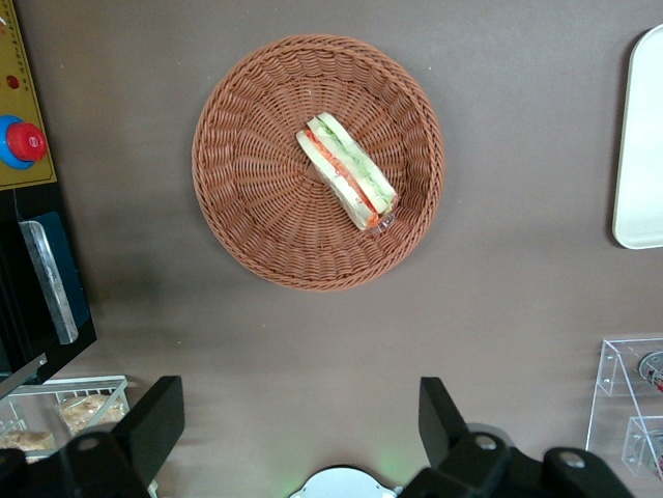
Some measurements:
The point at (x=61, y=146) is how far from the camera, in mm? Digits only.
519
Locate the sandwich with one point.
(x=348, y=171)
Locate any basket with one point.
(x=237, y=206)
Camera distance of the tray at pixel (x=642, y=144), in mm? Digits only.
488
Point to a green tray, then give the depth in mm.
Green tray not visible.
